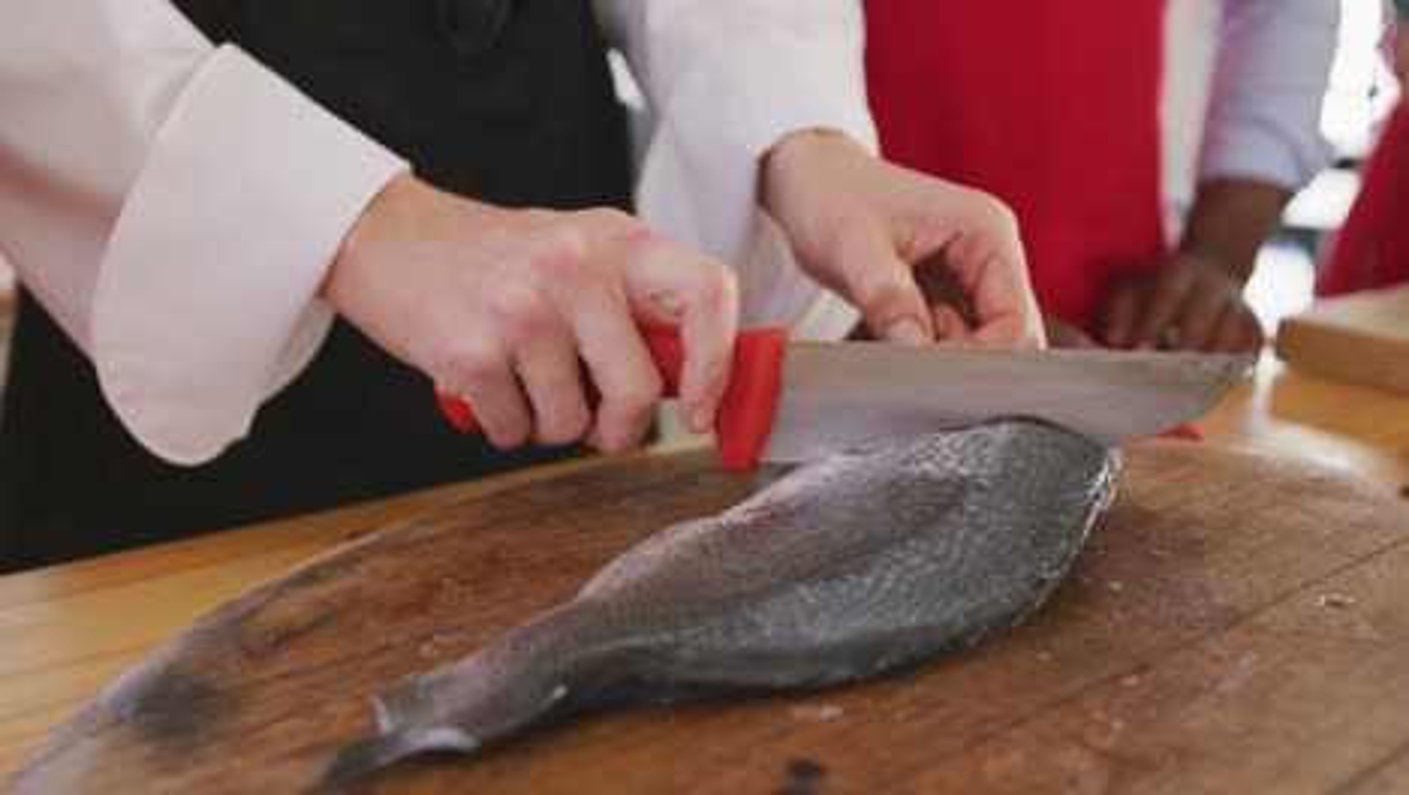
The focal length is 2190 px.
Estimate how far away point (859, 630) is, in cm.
74.6
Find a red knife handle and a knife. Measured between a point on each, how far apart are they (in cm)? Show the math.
Red knife handle: pixel (733, 408), depth ≈ 86.7 cm
Knife: pixel (931, 392), depth ≈ 89.3 cm
Gap across the image ≈ 8.2 cm
Depth gap = 89.3 - 86.7 = 2.6 cm
Straight-line distance = √(gap across the image² + depth gap²) = √(8.2² + 2.6²) = 8.6 cm
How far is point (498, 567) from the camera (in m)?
0.853
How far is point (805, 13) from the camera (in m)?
1.124
